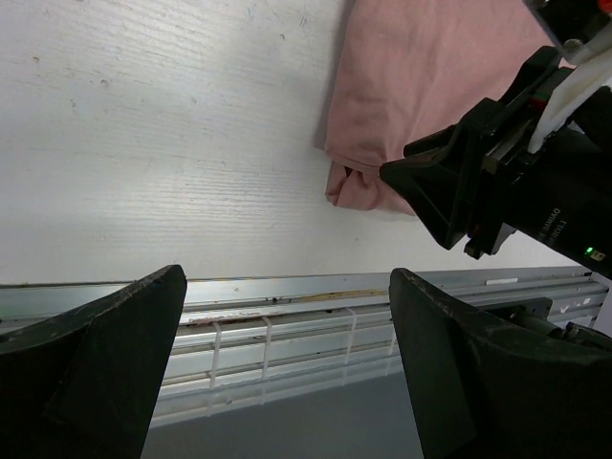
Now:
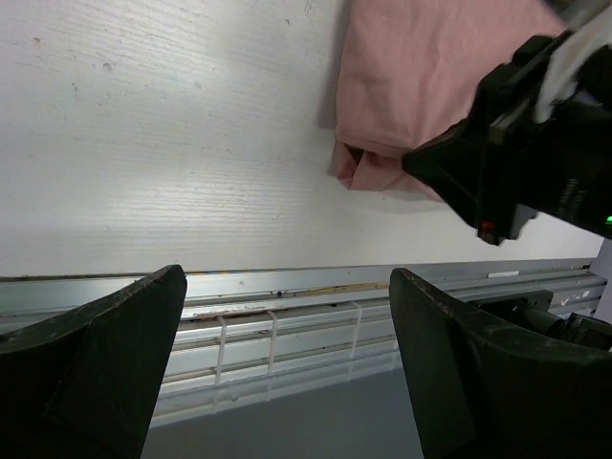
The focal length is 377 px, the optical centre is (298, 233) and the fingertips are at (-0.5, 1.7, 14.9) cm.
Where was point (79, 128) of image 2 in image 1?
[76, 143]
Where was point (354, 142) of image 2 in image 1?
[342, 161]
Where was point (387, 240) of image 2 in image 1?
[383, 249]
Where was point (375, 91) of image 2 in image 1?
[368, 109]
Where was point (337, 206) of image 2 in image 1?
[331, 216]
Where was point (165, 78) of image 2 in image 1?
[161, 94]
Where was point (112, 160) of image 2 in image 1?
[108, 173]
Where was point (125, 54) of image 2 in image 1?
[122, 70]
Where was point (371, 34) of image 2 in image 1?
[366, 52]
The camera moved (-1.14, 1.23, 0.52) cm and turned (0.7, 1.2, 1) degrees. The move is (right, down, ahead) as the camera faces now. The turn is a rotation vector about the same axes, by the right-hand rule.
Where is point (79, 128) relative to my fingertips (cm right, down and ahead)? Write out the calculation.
Same point in image 1: (76, 143)
Lens distortion: small
With the camera's turn undone = (76, 143) rotated by (-0.7, -1.2, -1) degrees = (64, 151)
Parallax in y = 151 - 128 = 23 px
Pixels from centre = 151 - 233 = -82 px
Depth = (focal length * move down - pixels from centre * move ahead) / parallax = (377 * 1.23 - (-82) * 0.52) / 23 = (463.71 - (-42.64)) / 23 = 506.35 / 23 = 22.0 cm
Right of the camera ≈ -13.0 cm
Down from the camera ≈ -6.2 cm
From the fingertips = (right, down, depth) - fingertips = (-13.0, -6.2, 22.0) - (-0.5, 1.7, 14.9) = (-12.5, -7.9, 7.1) cm
If I closed now, would that point be between the fingertips? no
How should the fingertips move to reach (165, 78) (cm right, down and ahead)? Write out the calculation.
Same point in image 1: (161, 94)
Lens distortion: small
With the camera's turn undone = (161, 94) rotated by (-0.7, -1.2, -1) degrees = (150, 101)
Parallax in y = 101 - 78 = 23 px
Pixels from centre = 101 - 233 = -132 px
Depth = (focal length * move down - pixels from centre * move ahead) / parallax = (377 * 1.23 - (-132) * 0.52) / 23 = (463.71 - (-68.64)) / 23 = 532.35 / 23 = 23.1 cm
Right of the camera = (x - centre x) * depth / focal length = (165 - 298) * 23.1 / 377 = -8.1 cm
Down from the camera = (y - centre y) * depth / focal length = (78 - 233) * 23.1 / 377 = -9.5 cm
From the fingertips = (right, down, depth) - fingertips = (-8.1, -9.5, 23.1) - (-0.5, 1.7, 14.9) = (-7.6, -11.2, 8.2) cm
If I closed now, would that point be between the fingertips? no
